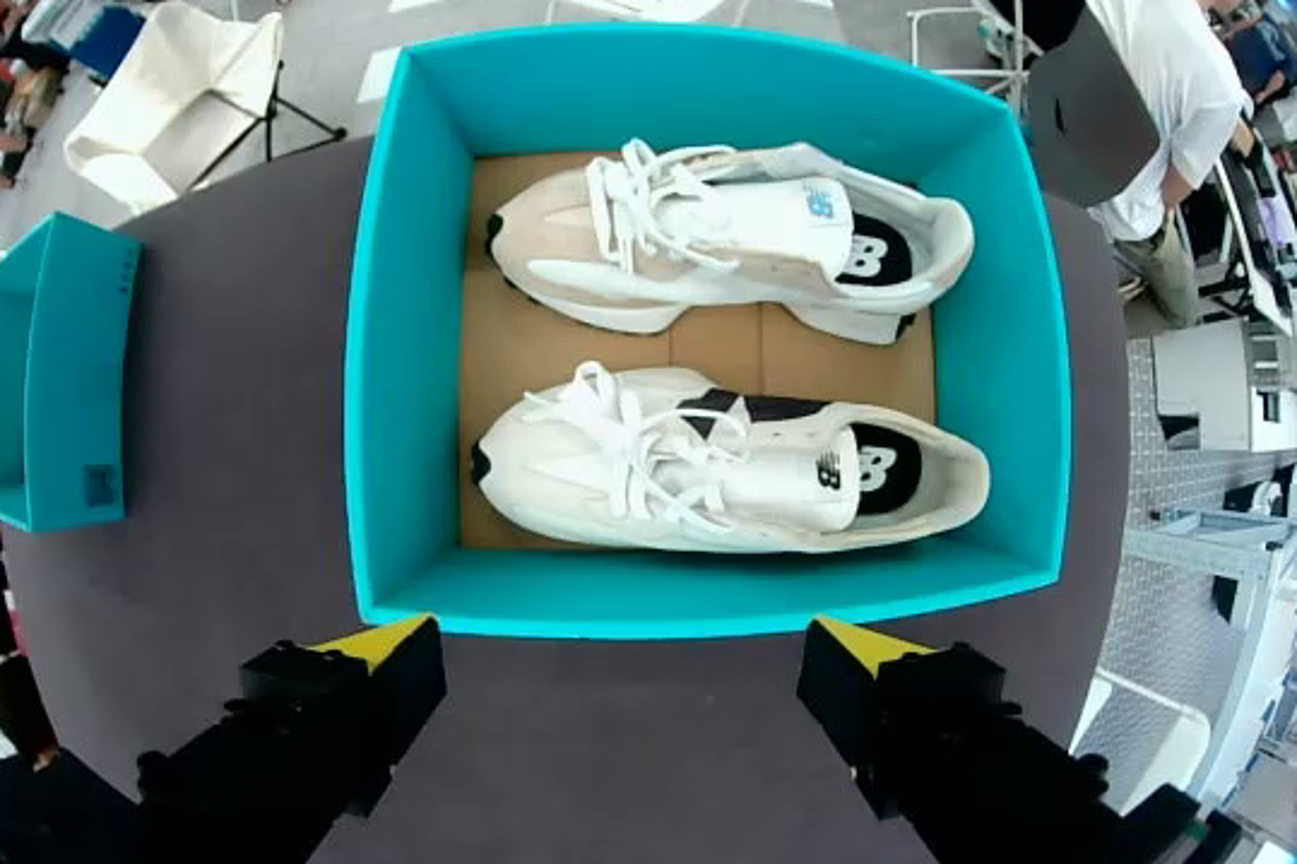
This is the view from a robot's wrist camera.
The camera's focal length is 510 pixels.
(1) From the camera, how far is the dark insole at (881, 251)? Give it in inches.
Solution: 11.2 inches
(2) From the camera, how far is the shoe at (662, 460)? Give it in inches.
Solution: 10.0 inches
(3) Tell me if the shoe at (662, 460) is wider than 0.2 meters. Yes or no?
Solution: no
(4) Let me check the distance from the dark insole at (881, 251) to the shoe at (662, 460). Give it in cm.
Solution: 20.3 centimeters
